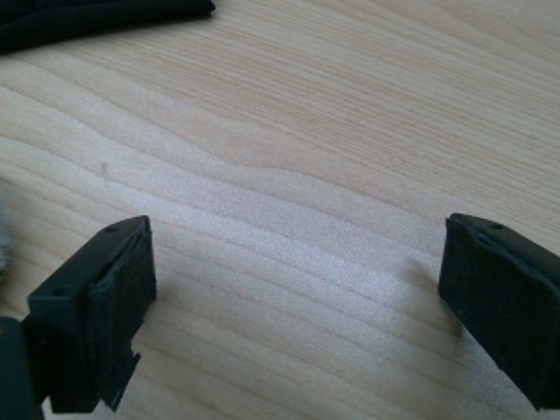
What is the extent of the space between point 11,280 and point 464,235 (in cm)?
11.7

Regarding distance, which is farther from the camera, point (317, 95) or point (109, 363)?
point (317, 95)

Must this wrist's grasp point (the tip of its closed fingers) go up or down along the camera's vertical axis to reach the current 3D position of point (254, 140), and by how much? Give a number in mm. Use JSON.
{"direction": "up", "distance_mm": 30}

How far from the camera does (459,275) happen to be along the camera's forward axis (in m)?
0.084

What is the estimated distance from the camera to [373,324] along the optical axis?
0.101 meters

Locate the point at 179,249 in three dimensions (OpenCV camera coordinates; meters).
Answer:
(-0.029, 0.011, 0.109)

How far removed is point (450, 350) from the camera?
0.324 ft

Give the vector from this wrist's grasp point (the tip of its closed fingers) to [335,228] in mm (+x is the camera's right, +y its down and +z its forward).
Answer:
(12, -1, 2)

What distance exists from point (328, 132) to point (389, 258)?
0.049 meters

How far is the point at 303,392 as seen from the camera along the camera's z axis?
92 mm

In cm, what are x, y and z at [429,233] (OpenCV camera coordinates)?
(4.4, 0.7, 11.5)

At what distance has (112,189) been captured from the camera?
117 mm

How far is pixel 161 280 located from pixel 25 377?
0.188 ft

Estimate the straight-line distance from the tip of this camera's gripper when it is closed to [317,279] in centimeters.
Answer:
1.6

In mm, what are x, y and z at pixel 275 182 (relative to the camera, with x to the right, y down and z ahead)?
(-2, -9, 122)

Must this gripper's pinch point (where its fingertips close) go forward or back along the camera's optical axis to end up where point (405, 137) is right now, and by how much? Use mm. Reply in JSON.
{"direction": "forward", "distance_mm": 20}

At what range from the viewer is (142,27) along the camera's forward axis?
15.6 centimetres

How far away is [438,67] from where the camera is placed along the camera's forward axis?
15.1cm

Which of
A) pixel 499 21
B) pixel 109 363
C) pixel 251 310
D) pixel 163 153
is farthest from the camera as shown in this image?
pixel 499 21

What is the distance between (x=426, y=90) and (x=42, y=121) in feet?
0.459

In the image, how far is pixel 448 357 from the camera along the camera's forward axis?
0.098 metres

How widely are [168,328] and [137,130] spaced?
69mm

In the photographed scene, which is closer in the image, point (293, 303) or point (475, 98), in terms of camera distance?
point (293, 303)

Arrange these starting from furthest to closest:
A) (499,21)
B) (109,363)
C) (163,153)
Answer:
(499,21) → (163,153) → (109,363)

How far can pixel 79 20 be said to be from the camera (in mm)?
145

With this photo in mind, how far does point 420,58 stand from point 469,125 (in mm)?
36

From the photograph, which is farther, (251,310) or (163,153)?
(163,153)
